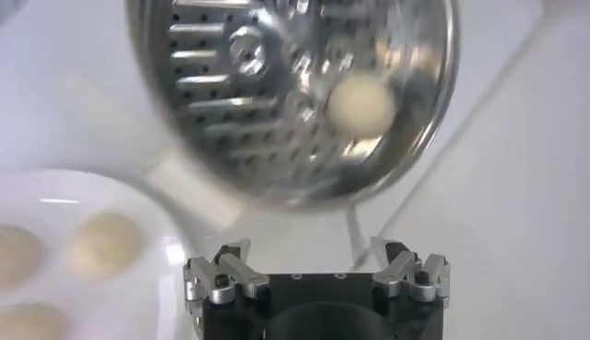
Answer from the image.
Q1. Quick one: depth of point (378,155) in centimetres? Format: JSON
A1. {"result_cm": 32.8}

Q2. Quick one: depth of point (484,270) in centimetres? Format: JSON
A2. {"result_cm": 67.4}

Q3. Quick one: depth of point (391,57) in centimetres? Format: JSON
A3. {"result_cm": 35.3}

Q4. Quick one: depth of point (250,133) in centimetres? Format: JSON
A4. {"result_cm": 31.4}

